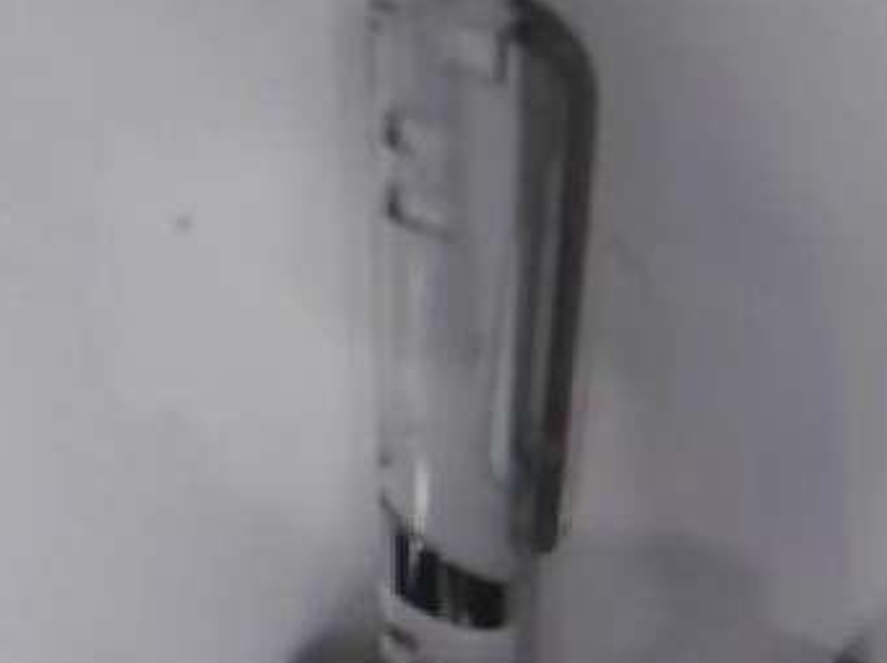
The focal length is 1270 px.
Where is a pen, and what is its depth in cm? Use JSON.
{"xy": [456, 523], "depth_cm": 9.9}
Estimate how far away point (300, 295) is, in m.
0.101
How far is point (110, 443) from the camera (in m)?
0.107
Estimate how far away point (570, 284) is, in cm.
9.8
